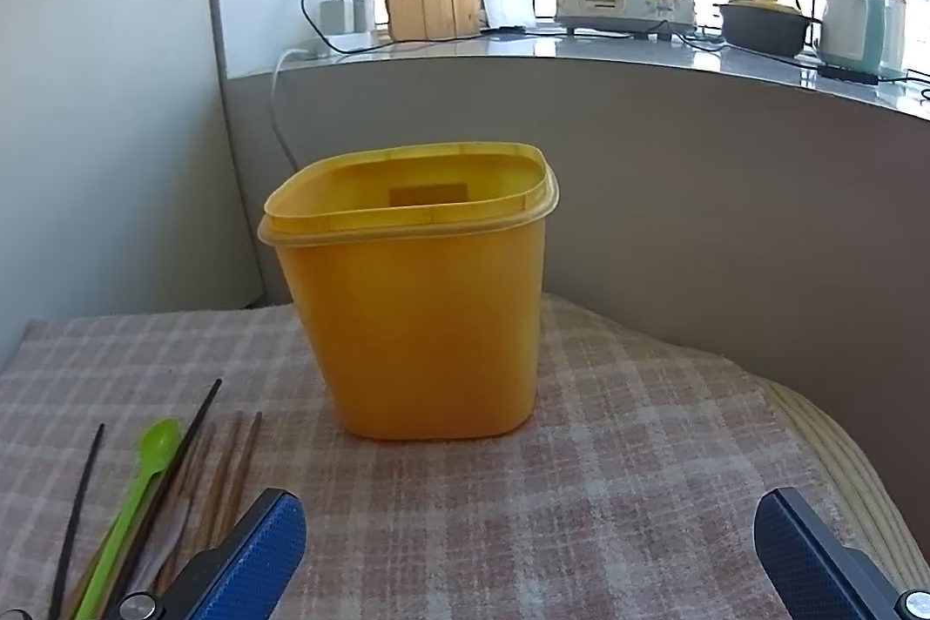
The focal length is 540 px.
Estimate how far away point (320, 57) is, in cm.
59.2
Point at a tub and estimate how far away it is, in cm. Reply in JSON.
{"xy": [428, 290], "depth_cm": 23.2}
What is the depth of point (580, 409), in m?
0.312
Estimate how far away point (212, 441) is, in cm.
28.9
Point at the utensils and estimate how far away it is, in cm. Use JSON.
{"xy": [141, 499], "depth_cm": 24.1}
